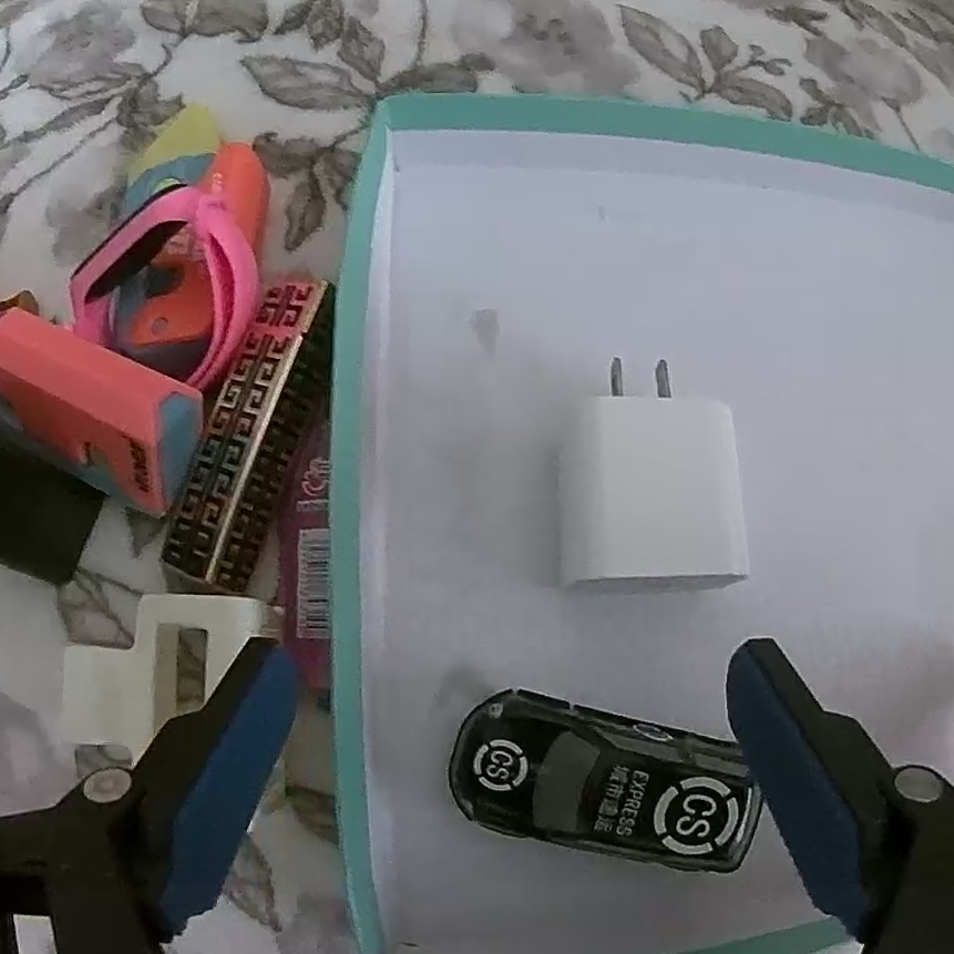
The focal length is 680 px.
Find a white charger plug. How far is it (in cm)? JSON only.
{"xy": [648, 470], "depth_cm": 15.1}
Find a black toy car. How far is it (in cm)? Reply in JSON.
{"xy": [550, 770], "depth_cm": 13.3}
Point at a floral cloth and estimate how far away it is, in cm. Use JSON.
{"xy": [777, 10], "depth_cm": 26.0}
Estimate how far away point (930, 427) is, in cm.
19.3
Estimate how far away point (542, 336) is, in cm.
19.1
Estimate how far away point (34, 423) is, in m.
0.150
